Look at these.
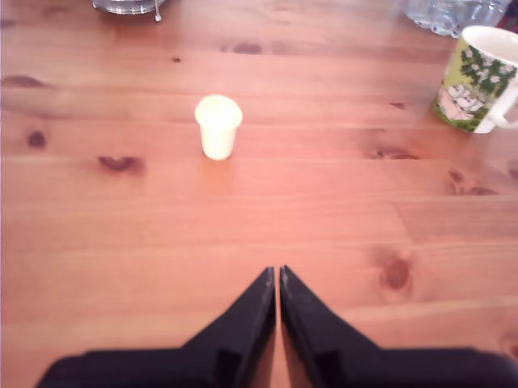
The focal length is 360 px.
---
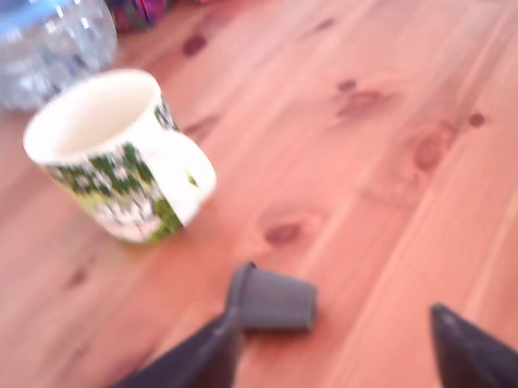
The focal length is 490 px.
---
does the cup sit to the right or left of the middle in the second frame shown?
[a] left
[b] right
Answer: [a] left
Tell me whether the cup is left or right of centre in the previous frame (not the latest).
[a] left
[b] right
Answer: [b] right
